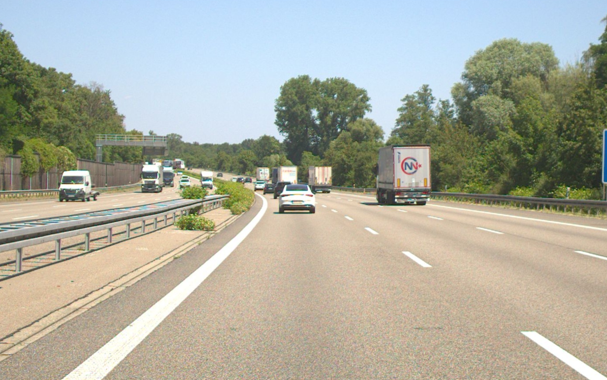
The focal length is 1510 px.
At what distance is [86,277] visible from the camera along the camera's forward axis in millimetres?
23723

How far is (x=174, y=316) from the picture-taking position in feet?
56.1

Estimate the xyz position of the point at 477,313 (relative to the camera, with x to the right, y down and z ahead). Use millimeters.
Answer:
(2006, 1410, 17417)

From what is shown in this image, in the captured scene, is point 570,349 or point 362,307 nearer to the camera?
point 570,349

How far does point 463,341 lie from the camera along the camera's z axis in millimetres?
14335

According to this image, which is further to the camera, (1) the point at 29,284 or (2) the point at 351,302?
(1) the point at 29,284

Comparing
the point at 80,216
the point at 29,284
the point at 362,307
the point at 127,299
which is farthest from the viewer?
the point at 80,216

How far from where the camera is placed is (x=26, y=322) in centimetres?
1638

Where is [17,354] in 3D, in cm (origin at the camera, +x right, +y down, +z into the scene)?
(-255, 145, 1352)

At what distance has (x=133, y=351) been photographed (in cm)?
1353

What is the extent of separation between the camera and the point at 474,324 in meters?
16.1

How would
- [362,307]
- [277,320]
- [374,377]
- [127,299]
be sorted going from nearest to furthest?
[374,377]
[277,320]
[362,307]
[127,299]

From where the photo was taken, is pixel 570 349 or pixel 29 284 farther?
pixel 29 284

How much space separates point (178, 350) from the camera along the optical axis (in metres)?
13.6

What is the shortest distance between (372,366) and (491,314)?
522cm

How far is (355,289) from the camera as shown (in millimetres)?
21325

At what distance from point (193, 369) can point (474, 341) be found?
3265 millimetres

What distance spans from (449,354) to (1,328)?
5.05m

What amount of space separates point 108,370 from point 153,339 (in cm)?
252

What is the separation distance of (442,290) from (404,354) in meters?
7.51

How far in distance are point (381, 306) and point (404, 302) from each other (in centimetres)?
52

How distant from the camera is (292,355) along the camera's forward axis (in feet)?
43.7

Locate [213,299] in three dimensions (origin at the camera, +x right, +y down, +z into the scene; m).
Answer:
(-1.17, 1.40, 19.55)
